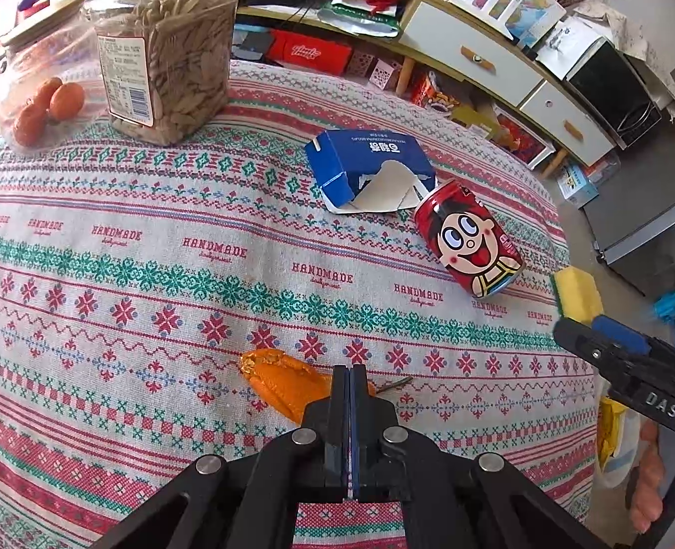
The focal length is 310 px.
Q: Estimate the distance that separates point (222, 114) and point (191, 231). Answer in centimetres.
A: 12.4 centimetres
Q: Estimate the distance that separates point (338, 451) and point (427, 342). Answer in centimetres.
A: 14.5 centimetres
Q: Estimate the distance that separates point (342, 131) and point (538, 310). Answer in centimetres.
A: 24.7 centimetres
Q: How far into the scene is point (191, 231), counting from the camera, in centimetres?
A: 18.0 centimetres
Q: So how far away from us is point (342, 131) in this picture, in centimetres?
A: 23.5 centimetres
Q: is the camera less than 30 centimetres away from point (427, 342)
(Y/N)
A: Y
